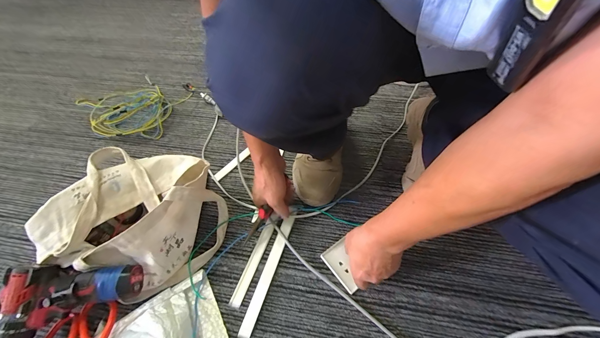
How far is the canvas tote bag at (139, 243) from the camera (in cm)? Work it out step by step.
Edges: (25, 224), (226, 224)
Physical size ≈ 37.8 cm
Apparent size = 226 - 25 = 201 px
Focal length ≈ 260 px
Depth = focal length × physical size / apparent size = 260 × 37.8 / 201 = 48.9 cm
